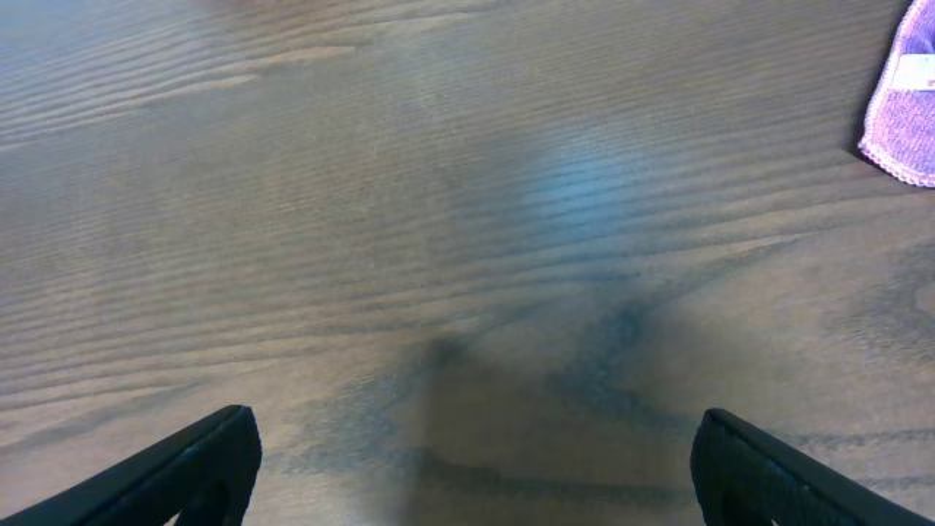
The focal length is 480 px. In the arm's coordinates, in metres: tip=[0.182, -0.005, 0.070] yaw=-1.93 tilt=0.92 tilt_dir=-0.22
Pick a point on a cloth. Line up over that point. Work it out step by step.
Cloth: pixel (905, 103)
Spot straight below the gripper: (507, 459)
Gap right in the image ≈ 0.172 m
Gap up in the image ≈ 0.139 m
Image right, in the arm's axes = (cos(yaw), sin(yaw)) = (cos(-1.93), sin(-1.93)) = (-0.352, -0.936)
Image up, in the arm's axes = (-sin(yaw), cos(yaw)) = (0.936, -0.352)
Move = gap right · image right + gap up · image up = 0.172 · (-0.352, -0.936) + 0.139 · (0.936, -0.352) = (0.070, -0.210) m
New position = tip + move = (0.182, -0.005) + (0.070, -0.210) = (0.252, -0.215) m
Distance to move = √(0.070² + (-0.210)²) = 0.221 m
Lined up before the move (within 0.02 m)? 0.221 ≥ 0.02, so no
